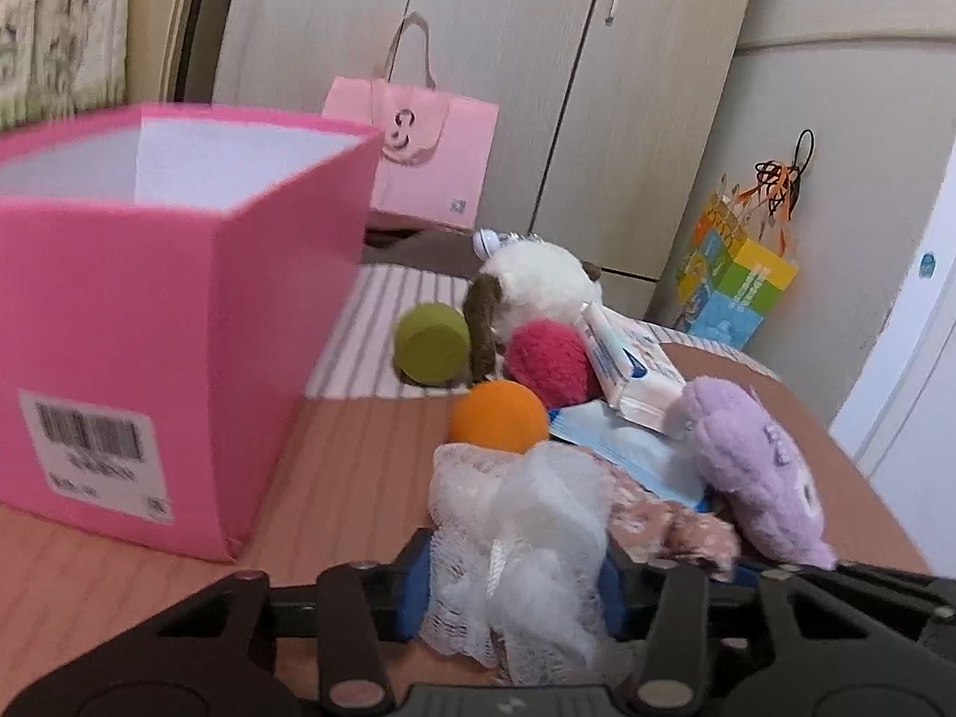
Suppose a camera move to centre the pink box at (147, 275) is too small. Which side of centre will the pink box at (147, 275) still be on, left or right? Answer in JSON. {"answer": "left"}
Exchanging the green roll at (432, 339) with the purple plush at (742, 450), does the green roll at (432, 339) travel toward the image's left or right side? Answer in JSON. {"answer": "right"}
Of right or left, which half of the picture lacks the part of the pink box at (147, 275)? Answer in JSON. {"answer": "right"}
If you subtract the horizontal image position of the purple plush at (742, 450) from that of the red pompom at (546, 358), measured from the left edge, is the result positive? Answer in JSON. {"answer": "no"}
